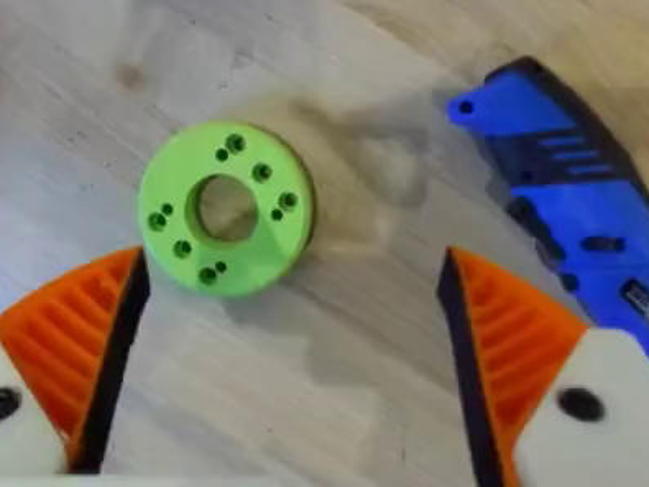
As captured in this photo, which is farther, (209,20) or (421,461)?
(421,461)

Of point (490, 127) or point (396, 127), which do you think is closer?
point (490, 127)

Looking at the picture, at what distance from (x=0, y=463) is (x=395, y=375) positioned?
25.1 centimetres

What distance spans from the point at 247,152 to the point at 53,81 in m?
0.12

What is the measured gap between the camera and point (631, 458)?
0.363ft

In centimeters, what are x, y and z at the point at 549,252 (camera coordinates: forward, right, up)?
(28.0, 10.1, -0.4)

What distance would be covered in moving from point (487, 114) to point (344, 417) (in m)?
0.18

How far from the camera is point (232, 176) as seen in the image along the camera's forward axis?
0.30 m

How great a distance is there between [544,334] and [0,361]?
0.12 m

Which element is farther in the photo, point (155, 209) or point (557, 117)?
point (155, 209)

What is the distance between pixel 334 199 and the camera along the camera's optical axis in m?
0.32

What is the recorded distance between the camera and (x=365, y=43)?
0.994 ft

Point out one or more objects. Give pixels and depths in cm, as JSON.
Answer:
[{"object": "blue screwdriver", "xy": [603, 275], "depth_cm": 27.0}]

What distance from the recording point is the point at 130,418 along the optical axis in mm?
348

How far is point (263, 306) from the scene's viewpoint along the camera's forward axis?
33.0 centimetres

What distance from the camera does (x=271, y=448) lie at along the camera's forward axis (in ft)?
1.12

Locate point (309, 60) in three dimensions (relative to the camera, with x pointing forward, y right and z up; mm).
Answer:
(306, -8, 93)

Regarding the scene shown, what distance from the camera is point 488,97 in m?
0.27
